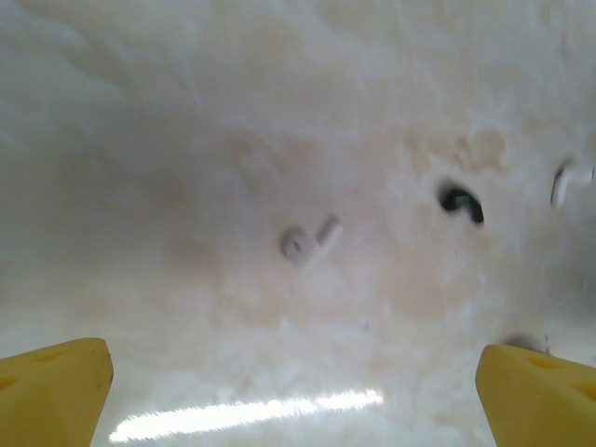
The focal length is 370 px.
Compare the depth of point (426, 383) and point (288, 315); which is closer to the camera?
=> point (288, 315)
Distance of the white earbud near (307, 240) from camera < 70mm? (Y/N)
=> N
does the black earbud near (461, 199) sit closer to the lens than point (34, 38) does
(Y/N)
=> N
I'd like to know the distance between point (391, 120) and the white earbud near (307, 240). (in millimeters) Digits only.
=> 81
